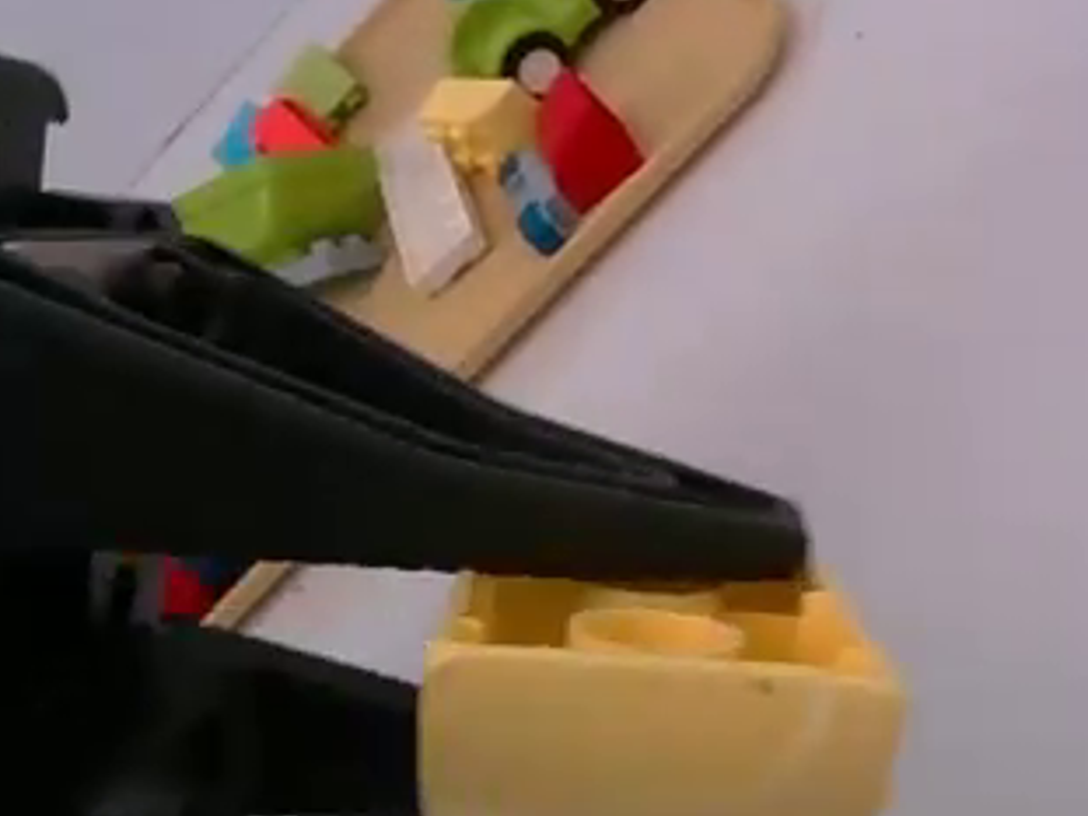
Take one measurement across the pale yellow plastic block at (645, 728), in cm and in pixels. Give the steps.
Real size ≈ 3.4 cm
Opposite edges: (418, 728), (900, 728)
Size in pixels = 900 − 418 = 482 px
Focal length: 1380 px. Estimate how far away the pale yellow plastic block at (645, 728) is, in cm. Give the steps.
Depth = focal length × real size ÷ size in pixels = 1380 × 3.4 ÷ 482 = 9.7 cm
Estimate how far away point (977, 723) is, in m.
0.296
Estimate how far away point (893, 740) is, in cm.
9.5
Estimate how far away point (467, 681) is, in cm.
9.9
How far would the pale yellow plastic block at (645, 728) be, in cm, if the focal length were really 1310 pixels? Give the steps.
Depth = focal length × real size ÷ size in pixels = 1310 × 3.4 ÷ 482 = 9.2 cm
